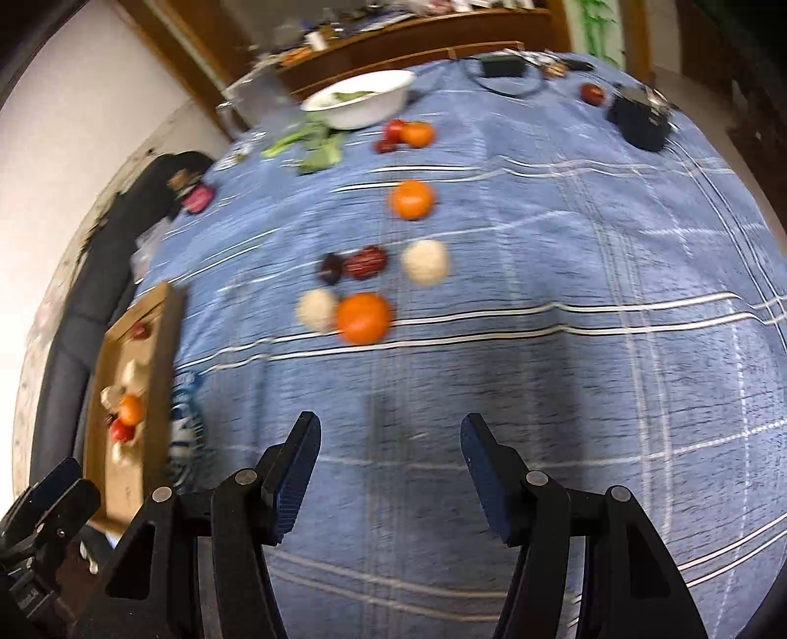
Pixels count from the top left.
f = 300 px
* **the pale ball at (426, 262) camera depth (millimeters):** 184
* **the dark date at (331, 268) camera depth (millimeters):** 217
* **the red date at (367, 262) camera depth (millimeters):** 205
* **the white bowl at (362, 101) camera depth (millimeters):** 272
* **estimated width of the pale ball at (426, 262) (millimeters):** 31
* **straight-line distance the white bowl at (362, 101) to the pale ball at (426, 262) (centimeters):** 25.3
